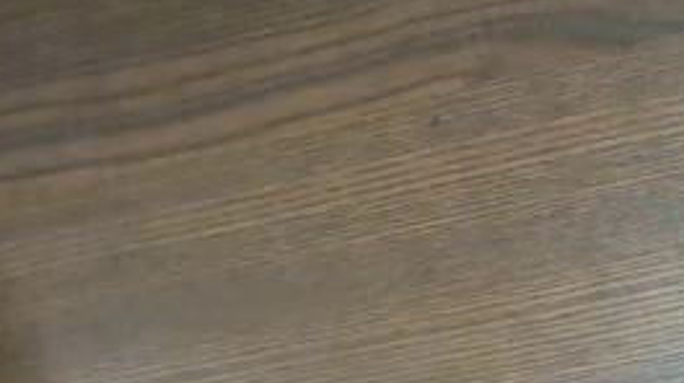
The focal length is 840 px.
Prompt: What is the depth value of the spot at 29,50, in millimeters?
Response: 281

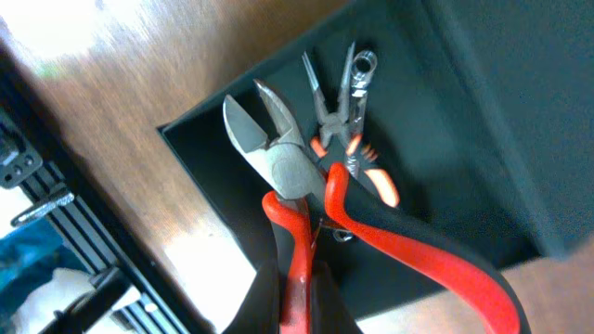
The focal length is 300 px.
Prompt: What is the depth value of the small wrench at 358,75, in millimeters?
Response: 239

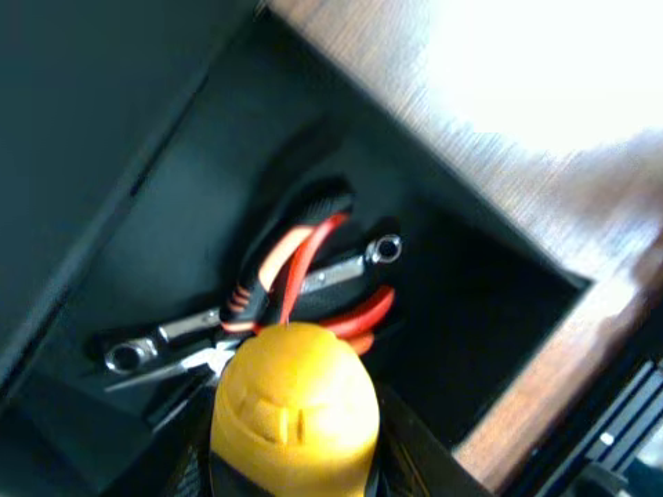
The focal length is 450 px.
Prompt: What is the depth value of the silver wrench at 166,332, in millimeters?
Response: 226

